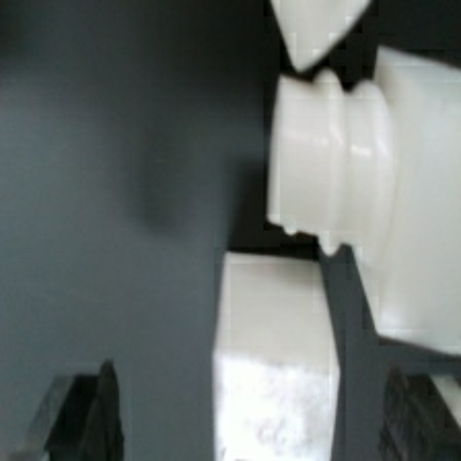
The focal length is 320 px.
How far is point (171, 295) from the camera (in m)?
0.112
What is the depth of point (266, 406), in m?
0.083
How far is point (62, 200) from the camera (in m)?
0.106
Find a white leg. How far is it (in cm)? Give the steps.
Pixel: (278, 361)
Edges: (215, 357), (336, 357)
Size in pixels = 336 - 215 = 121 px
Actual size ≈ 3.0 cm
Depth = focal length · actual size / size in pixels = 320 · 3.0 / 121 = 7.9 cm
